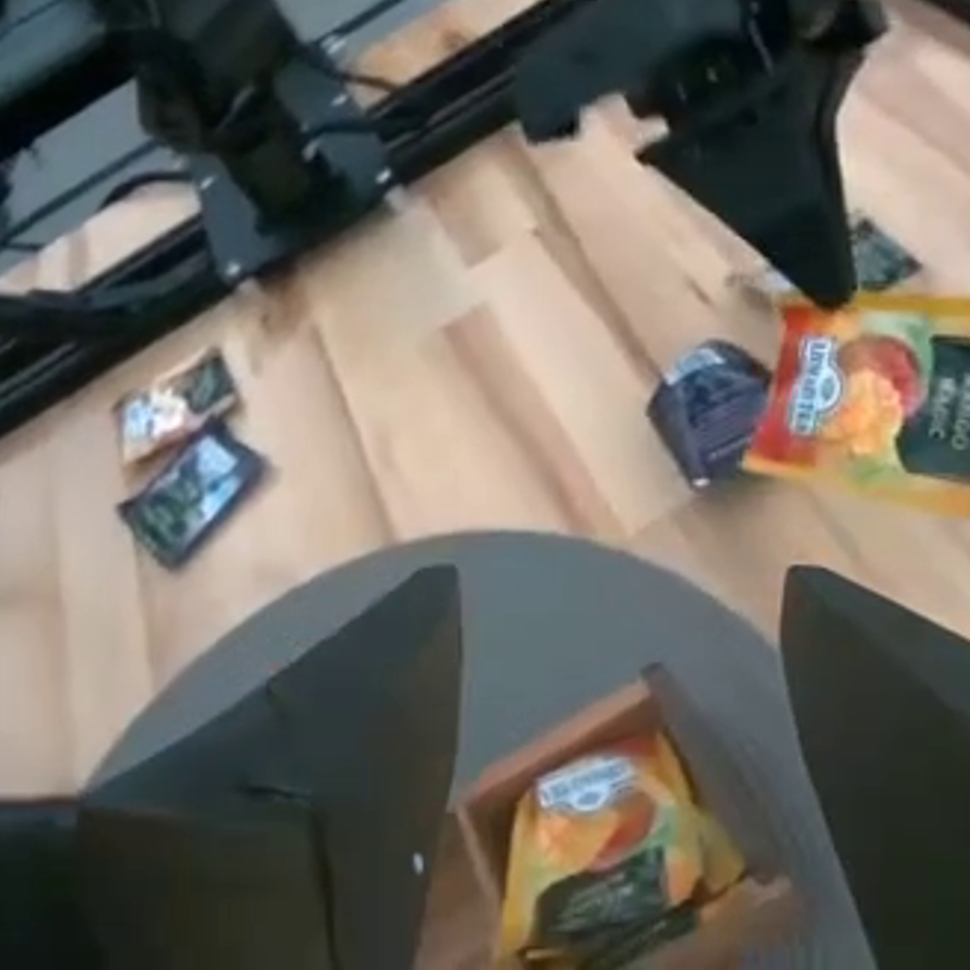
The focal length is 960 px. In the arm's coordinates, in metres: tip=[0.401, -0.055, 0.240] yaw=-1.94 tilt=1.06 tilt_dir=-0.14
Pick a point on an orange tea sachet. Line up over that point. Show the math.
Orange tea sachet: at (882, 397)
Where the gripper would land: (872, 964)
Error right in the picture: about 0.041 m
Error up in the picture: about 0.143 m
Picture right, in the arm's axes = (cos(yaw), sin(yaw)) = (cos(-1.94), sin(-1.94)) = (-0.361, -0.933)
Picture up, in the arm's axes = (-sin(yaw), cos(yaw)) = (0.933, -0.361)
Move = error right * picture right + error up * picture up = 0.041 * (-0.361, -0.933) + 0.143 * (0.933, -0.361) = (0.119, -0.090) m
Target = tip + move = (0.401, -0.055) + (0.119, -0.090) = (0.520, -0.145) m
Distance to move = sqrt(0.119^2 + (-0.090)^2) = 0.149 m
Lined up before the move (within 0.02 m)? 0.149 >= 0.02, so no
